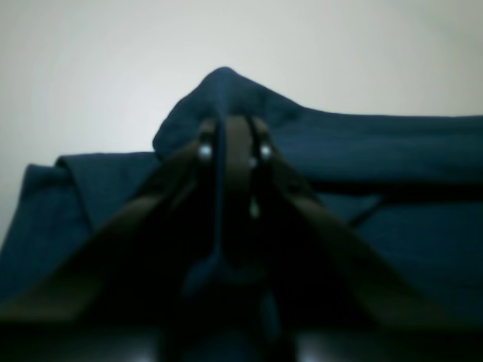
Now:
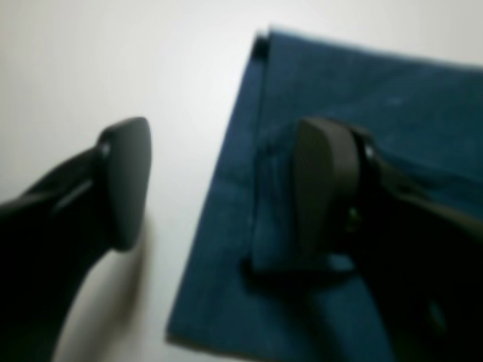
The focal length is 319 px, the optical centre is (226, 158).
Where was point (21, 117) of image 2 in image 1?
out of view
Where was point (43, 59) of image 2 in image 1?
out of view
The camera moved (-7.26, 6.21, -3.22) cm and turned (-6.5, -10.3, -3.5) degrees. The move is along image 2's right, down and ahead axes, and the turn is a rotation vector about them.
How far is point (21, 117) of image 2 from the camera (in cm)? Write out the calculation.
Same point in image 1: out of view, so can't triangulate
Depth by eye ≈ 18.8 cm
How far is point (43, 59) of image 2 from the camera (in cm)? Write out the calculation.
Same point in image 1: out of view, so can't triangulate
Depth by eye ≈ 19.9 cm
